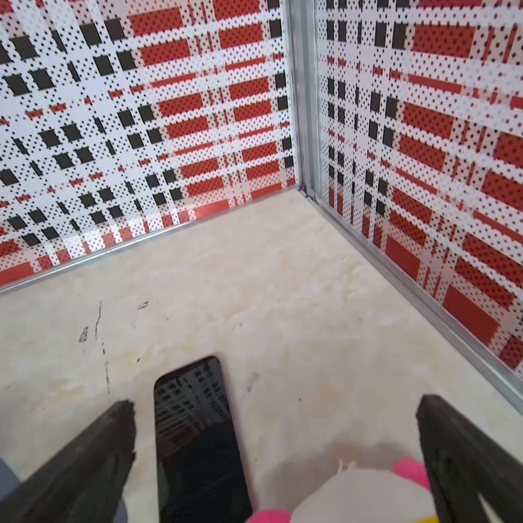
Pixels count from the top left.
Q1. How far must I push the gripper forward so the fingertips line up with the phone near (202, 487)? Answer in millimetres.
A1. 75 mm

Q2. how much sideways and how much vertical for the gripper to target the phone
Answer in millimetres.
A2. left 61 mm and down 181 mm

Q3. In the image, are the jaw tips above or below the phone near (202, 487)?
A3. above

